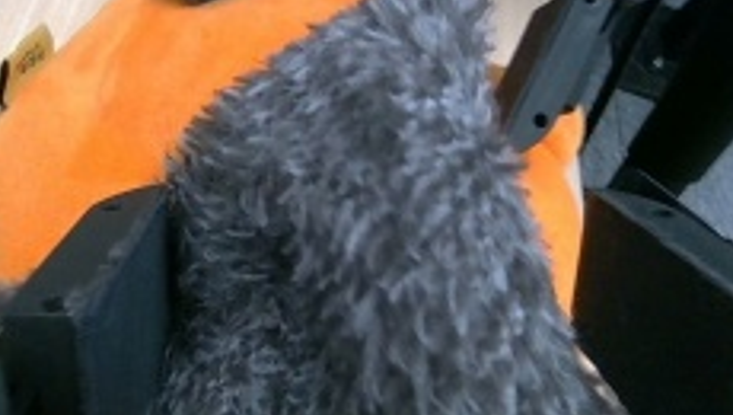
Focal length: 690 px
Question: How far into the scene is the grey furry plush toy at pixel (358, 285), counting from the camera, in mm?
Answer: 77

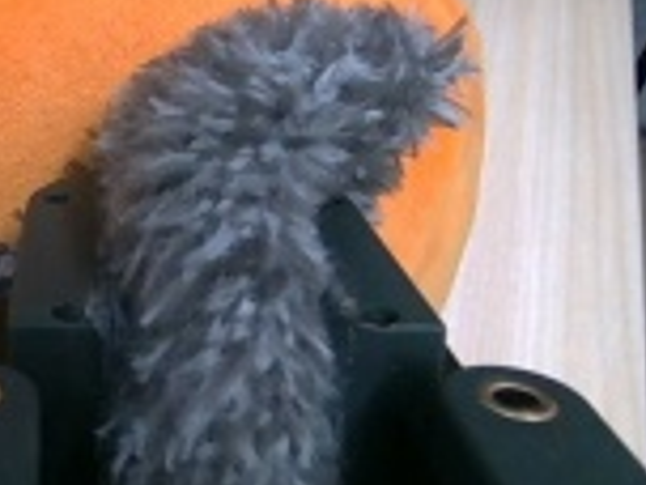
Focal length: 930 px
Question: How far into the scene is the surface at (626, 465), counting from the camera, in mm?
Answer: 71

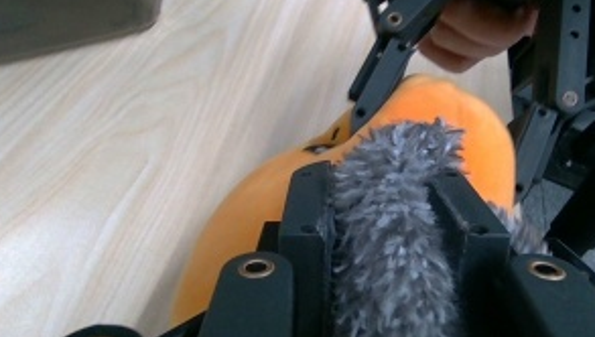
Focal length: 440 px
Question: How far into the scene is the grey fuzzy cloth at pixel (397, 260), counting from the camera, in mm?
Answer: 78

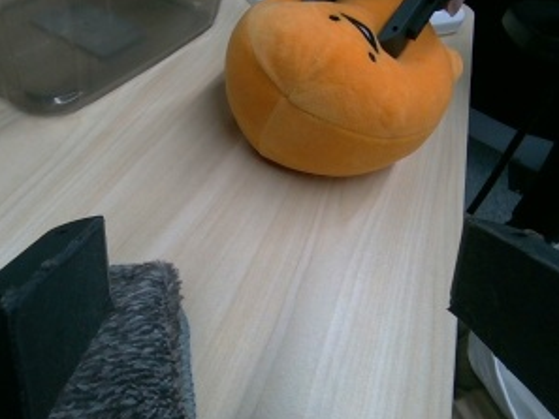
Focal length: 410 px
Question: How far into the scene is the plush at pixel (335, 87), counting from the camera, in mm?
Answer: 201

